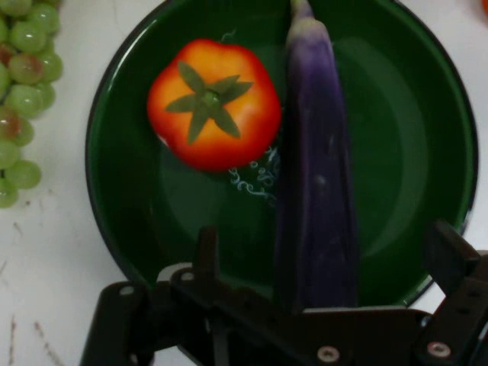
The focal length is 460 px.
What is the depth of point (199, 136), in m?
0.240
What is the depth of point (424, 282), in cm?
24.3
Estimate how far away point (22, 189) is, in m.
0.298
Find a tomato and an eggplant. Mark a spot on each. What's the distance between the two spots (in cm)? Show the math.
Tomato: pixel (214, 108), depth ≈ 23.9 cm
Eggplant: pixel (316, 247), depth ≈ 23.4 cm
Offset in the image plane ≈ 8.8 cm
Depth offset = 23.9 - 23.4 = 0.5 cm
Distance = √(offset in the image plane² + depth offset²) = √(8.8² + 0.5²) = 8.8 cm
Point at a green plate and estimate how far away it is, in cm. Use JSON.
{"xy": [412, 122], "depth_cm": 27.6}
